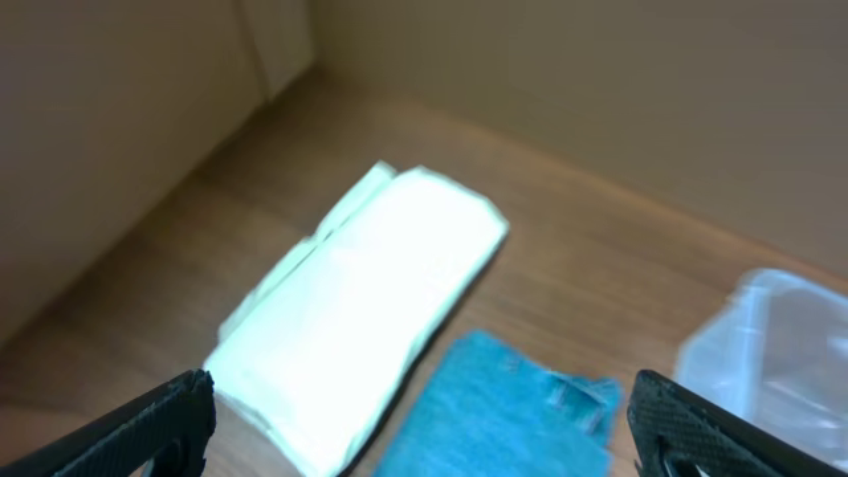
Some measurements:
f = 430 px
How far does the denim seen at (508, 418) sit to either side of the jaws? Use mm.
right 74 millimetres
How far does the TCP still need to travel forward to reach the level of the denim seen at (508, 418)? Use mm.
204 millimetres
From the camera's perspective on the wrist, up or down to point at the denim seen at (508, 418)?
down
